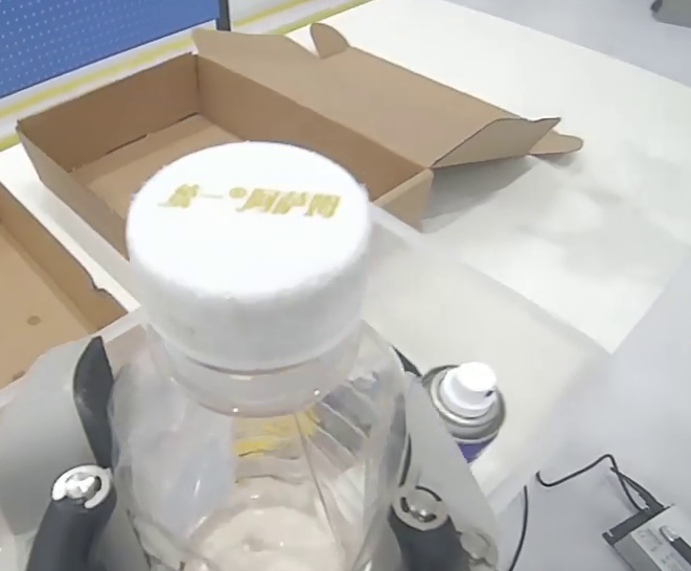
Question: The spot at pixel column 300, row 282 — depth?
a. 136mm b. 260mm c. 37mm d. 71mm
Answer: d

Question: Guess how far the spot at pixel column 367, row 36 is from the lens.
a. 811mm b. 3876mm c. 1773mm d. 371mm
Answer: a

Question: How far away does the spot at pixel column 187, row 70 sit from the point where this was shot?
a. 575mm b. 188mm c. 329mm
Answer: a

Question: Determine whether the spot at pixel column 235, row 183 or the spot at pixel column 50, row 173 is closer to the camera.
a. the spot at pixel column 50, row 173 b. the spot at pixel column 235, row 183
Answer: b

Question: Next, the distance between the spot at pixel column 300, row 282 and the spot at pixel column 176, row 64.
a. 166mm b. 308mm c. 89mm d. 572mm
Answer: d

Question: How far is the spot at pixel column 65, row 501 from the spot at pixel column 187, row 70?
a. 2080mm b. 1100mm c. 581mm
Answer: c

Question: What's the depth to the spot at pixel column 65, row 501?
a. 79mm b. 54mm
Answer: a

